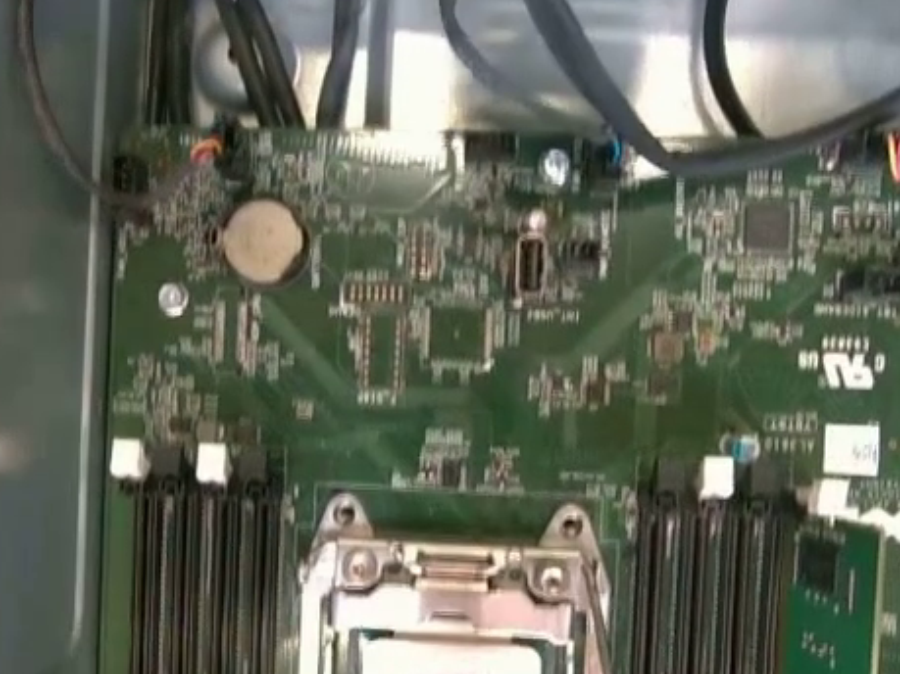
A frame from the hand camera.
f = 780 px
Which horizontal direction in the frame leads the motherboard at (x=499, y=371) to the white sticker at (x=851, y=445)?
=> right
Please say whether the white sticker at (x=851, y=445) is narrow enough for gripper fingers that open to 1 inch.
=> yep
